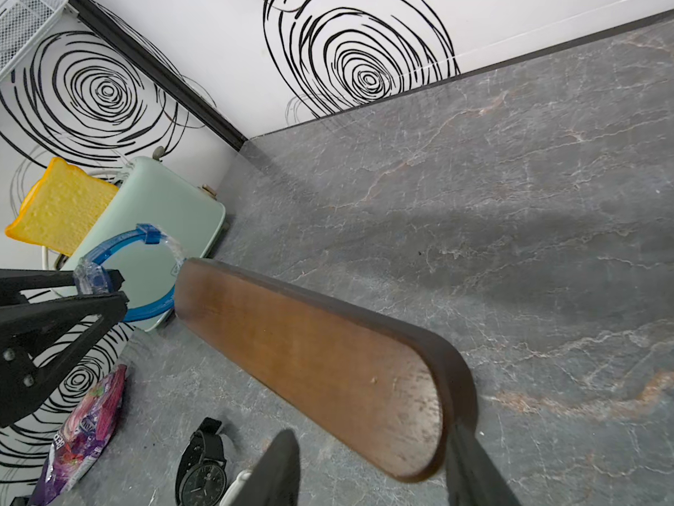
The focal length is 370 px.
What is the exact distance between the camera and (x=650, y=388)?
0.640 feet

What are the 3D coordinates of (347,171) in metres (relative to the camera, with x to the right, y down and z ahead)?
(0.016, -0.106, 0.510)

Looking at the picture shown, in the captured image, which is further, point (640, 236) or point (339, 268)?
point (339, 268)

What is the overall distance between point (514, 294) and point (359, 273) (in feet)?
0.548

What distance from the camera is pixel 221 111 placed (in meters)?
0.842

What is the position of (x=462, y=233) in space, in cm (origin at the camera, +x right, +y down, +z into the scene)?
(11.6, -1.8, 33.0)

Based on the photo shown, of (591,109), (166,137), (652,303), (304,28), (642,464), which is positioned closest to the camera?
(642,464)

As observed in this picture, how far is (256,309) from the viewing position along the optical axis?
0.658 feet

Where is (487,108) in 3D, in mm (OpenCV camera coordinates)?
(164, -147, 383)

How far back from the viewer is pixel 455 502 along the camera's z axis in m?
0.087

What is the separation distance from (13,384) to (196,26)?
58.5 centimetres

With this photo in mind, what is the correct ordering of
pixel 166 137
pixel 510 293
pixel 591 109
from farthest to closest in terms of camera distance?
pixel 166 137 → pixel 591 109 → pixel 510 293

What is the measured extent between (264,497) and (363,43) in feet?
1.786

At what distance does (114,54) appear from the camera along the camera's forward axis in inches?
29.32

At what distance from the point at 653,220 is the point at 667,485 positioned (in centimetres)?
14.6

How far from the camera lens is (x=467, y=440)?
0.283 ft

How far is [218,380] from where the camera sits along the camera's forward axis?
479 mm

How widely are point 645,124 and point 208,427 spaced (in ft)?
1.593

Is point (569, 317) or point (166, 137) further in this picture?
point (166, 137)

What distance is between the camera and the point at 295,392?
167mm

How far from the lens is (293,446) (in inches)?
3.54

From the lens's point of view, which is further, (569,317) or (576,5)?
(576,5)

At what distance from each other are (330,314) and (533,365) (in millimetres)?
166
